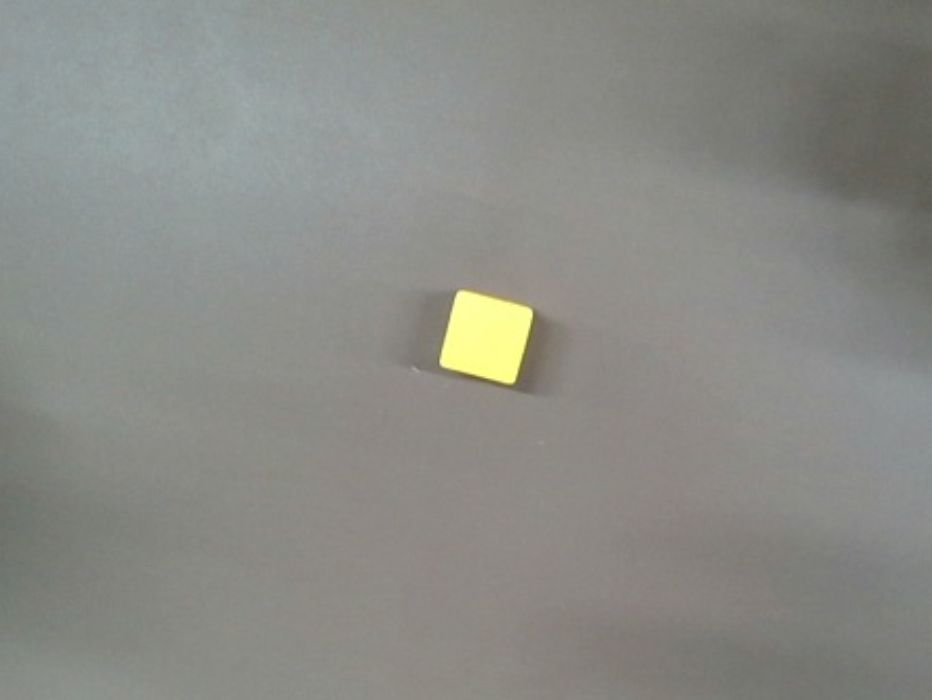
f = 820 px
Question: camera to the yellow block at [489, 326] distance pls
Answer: It's 0.515 m away.

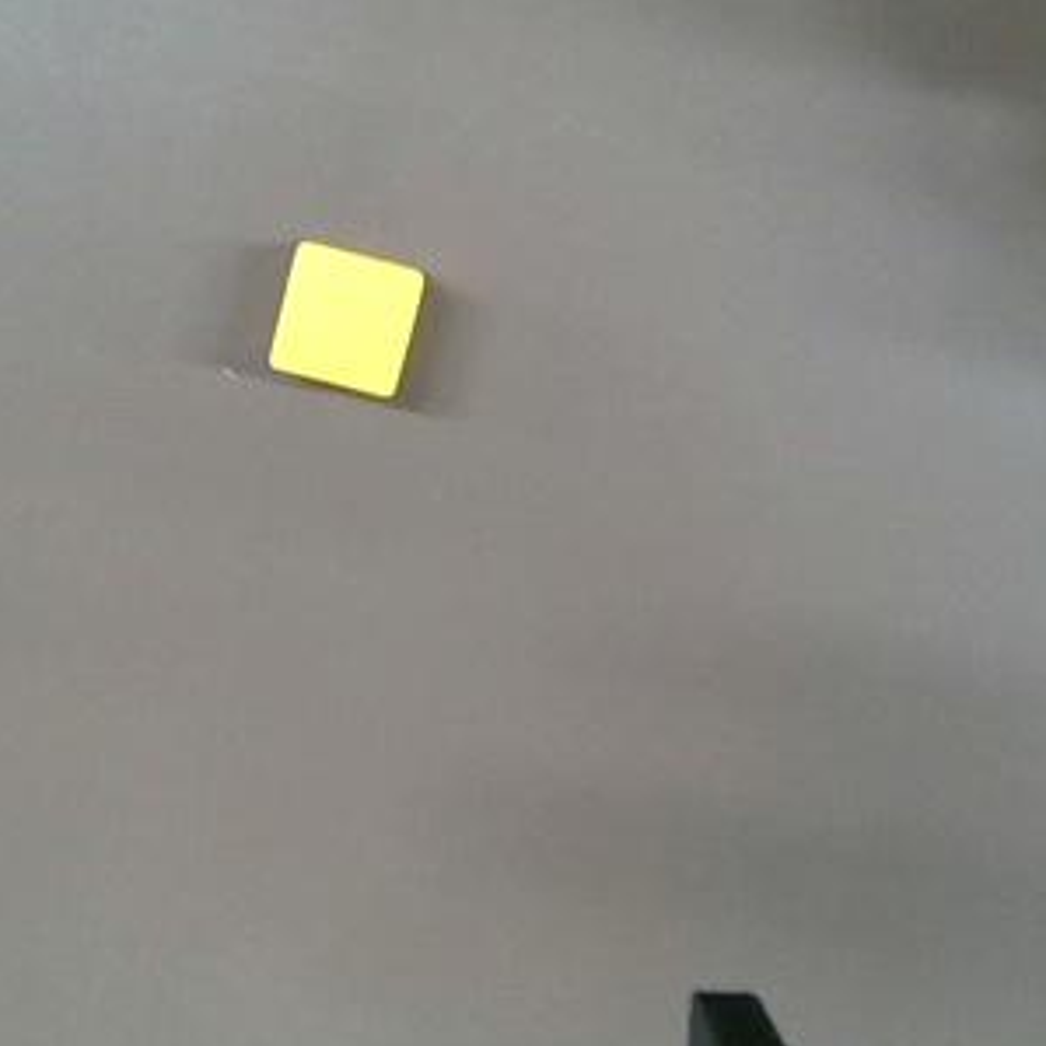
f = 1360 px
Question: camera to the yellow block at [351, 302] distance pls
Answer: It's 0.515 m away.

